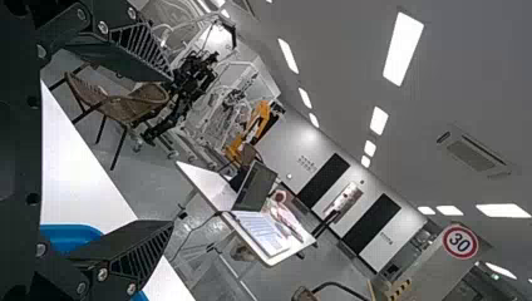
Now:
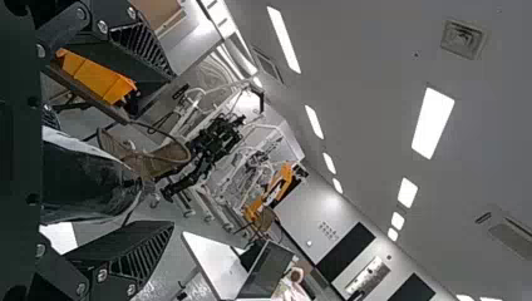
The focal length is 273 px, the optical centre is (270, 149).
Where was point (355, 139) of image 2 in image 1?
[330, 72]
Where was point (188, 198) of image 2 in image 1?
[170, 141]
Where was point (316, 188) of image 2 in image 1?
[293, 124]
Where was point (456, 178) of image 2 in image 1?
[422, 103]
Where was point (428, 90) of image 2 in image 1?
[400, 15]
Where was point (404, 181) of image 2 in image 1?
[376, 110]
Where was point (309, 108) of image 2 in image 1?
[282, 42]
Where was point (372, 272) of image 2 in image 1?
[347, 196]
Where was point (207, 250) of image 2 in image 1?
[200, 176]
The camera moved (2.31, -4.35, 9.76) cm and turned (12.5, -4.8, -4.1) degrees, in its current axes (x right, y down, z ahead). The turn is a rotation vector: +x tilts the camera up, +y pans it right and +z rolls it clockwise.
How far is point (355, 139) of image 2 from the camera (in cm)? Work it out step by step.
Match in image 1: (330, 72)
Lens distortion: small
Corrected for the turn = (330, 72) rotated by (-12.5, 4.8, 4.1) degrees = (355, 138)
Shift in y = 138 - 139 = -1 px, too small to triangulate
Depth by eye ~ 501.0 cm
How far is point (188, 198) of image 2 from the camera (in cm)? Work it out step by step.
Match in image 1: (170, 141)
Lens distortion: small
Corrected for the turn = (170, 141) rotated by (-12.5, 4.8, 4.1) degrees = (193, 194)
Shift in x = 193 - 188 = 5 px, too small to triangulate
Depth by eye ~ 395.3 cm
